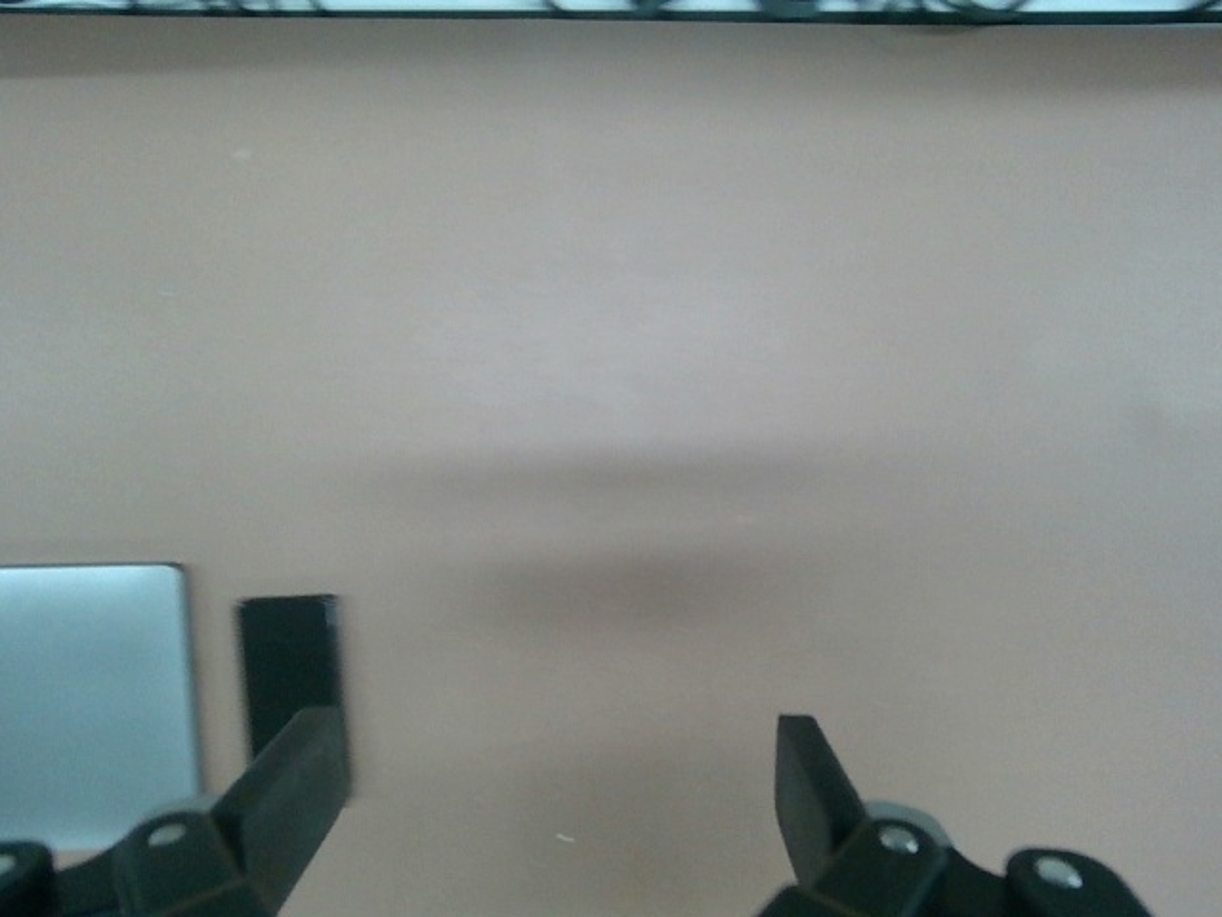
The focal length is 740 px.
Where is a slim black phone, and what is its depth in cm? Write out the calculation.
Position in the image: (291, 631)
Endpoints: (245, 677), (340, 668)
Span in the image = sqrt((340 - 245)^2 + (677 - 668)^2) = 95 px
Physical span: about 7.1 cm
Distance = focal length * physical span / span in the image = 740 * 7.1 / 95 = 55.3 cm
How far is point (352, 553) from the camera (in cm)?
53.3
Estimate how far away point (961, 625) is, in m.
0.544
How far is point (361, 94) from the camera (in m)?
0.505
